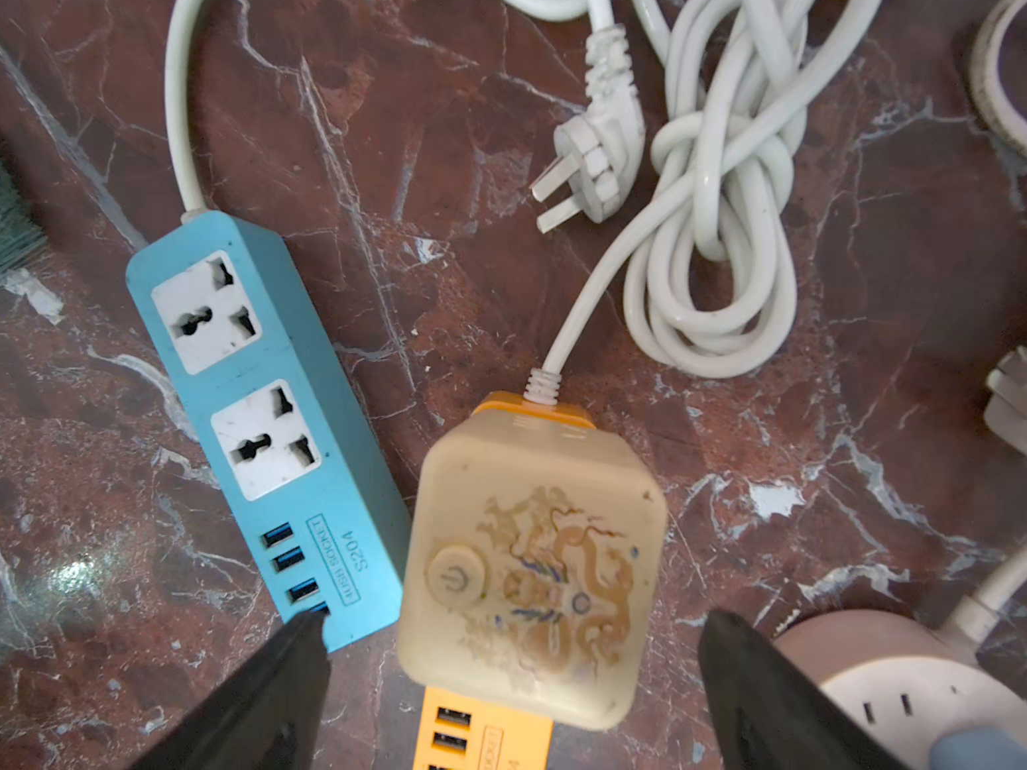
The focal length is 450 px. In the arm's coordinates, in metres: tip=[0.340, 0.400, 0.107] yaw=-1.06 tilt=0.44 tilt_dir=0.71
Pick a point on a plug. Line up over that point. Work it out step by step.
Plug: at (533, 580)
Where the gripper would land: (518, 619)
Error right in the image ≈ 0.003 m
Error up in the image ≈ 0.009 m
Image right, in the arm's axes = (cos(yaw), sin(yaw)) = (cos(-1.06), sin(-1.06)) = (0.489, -0.872)
Image up, in the arm's axes = (-sin(yaw), cos(yaw)) = (0.872, 0.489)
Move = error right * image right + error up * image up = 0.003 * (0.489, -0.872) + 0.009 * (0.872, 0.489) = (0.009, 0.002) m
Goal = tip + move = (0.340, 0.400) + (0.009, 0.002) = (0.349, 0.402) m
Length of the move = sqrt(0.009^2 + 0.002^2) = 0.009 m
Already lined up (within 0.02 m)? 0.009 < 0.02, so yes
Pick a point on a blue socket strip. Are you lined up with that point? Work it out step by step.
Blue socket strip: at (263, 415)
Where the gripper would land: (518, 619)
Error right in the image ≈ -0.101 m
Error up in the image ≈ 0.034 m
Image right, in the arm's axes = (cos(yaw), sin(yaw)) = (cos(-1.06), sin(-1.06)) = (0.489, -0.872)
Image up, in the arm's axes = (-sin(yaw), cos(yaw)) = (0.872, 0.489)
Move = error right * image right + error up * image up = -0.101 * (0.489, -0.872) + 0.034 * (0.872, 0.489) = (-0.020, 0.105) m
Goal = tip + move = (0.340, 0.400) + (-0.020, 0.105) = (0.320, 0.505) m
Length of the move = sqrt((-0.020)^2 + 0.105^2) = 0.107 m
Lined up (within 0.02 m)? 0.107 >= 0.02, so no
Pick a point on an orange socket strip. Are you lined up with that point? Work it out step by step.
Orange socket strip: at (484, 731)
Where the gripper would land: (518, 619)
Error right in the image ≈ -0.018 m
Error up in the image ≈ -0.076 m
Image right, in the arm's axes = (cos(yaw), sin(yaw)) = (cos(-1.06), sin(-1.06)) = (0.489, -0.872)
Image up, in the arm's axes = (-sin(yaw), cos(yaw)) = (0.872, 0.489)
Move = error right * image right + error up * image up = -0.018 * (0.489, -0.872) + (-0.076) * (0.872, 0.489) = (-0.075, -0.021) m
Goal = tip + move = (0.340, 0.400) + (-0.075, -0.021) = (0.265, 0.379) m
Length of the move = sqrt((-0.075)^2 + (-0.021)^2) = 0.078 m
Lined up (within 0.02 m)? 0.078 >= 0.02, so no
